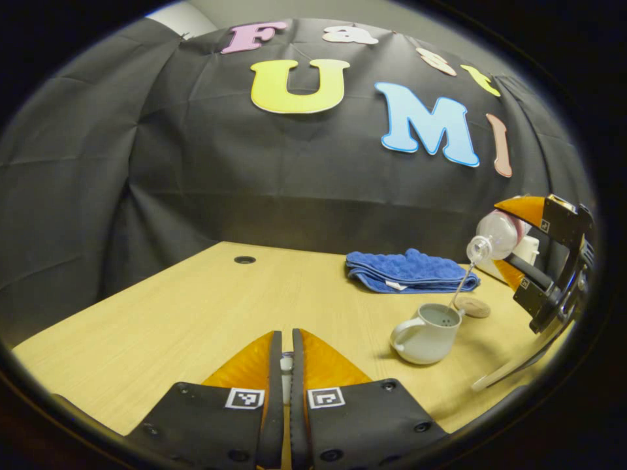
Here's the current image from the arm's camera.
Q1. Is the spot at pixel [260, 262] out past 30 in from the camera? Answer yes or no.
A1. no

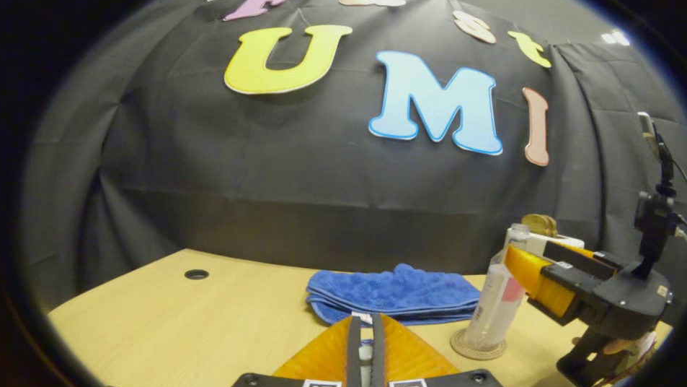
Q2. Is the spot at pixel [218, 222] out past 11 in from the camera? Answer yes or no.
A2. yes

